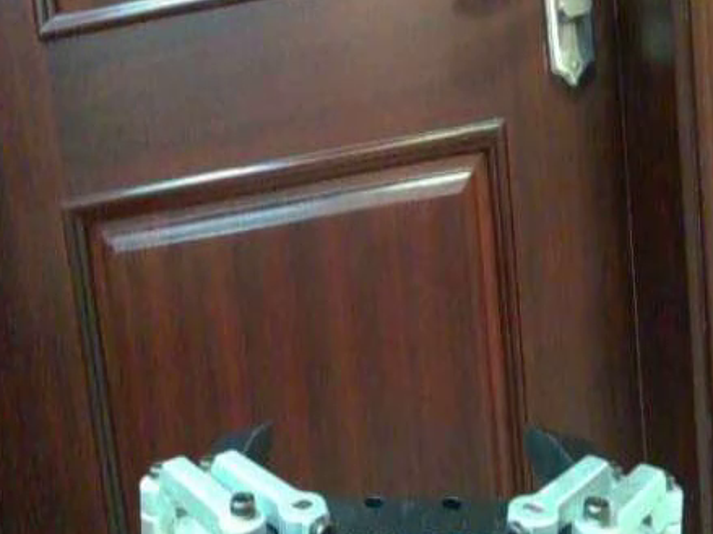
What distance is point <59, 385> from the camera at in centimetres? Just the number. 59.1
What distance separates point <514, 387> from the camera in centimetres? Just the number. 56.6
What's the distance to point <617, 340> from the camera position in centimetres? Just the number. 55.2
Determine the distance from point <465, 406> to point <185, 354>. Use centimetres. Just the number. 30.5
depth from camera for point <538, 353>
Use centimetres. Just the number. 56.1
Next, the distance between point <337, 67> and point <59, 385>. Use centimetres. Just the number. 39.8
